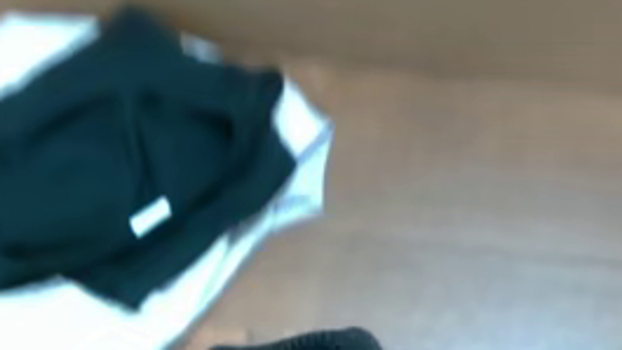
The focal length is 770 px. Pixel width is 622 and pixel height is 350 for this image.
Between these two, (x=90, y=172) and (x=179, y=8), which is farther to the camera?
(x=179, y=8)

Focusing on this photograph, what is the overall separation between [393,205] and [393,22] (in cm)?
14.9

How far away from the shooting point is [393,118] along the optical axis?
2.144ft

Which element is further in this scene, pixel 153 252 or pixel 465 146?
pixel 465 146

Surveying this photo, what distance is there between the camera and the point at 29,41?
23.10 inches

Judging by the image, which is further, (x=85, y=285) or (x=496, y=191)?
(x=496, y=191)

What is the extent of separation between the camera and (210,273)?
0.514 metres

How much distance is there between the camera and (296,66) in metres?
0.683

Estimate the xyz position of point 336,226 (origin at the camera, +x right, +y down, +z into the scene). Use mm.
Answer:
(21, 40, 606)

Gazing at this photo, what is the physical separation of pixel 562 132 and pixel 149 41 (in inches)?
13.74

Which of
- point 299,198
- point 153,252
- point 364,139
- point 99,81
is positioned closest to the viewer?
point 153,252

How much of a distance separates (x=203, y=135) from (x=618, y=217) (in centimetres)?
33.7

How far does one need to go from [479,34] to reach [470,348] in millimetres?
250

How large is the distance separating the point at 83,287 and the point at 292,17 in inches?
10.79

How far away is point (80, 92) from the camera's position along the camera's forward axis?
20.69 inches

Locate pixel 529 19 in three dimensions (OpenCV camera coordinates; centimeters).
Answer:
(17.2, -12.2, 59.1)

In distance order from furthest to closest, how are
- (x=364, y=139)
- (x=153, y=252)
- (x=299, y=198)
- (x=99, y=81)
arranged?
(x=364, y=139), (x=299, y=198), (x=99, y=81), (x=153, y=252)

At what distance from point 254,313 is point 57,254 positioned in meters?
0.156

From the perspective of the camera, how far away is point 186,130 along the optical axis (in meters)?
0.509

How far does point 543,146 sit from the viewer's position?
637 millimetres

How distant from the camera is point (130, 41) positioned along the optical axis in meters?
0.545

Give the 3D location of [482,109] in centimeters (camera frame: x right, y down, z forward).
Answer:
(14.9, -5.7, 65.7)

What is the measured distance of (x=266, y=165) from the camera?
1.770 feet
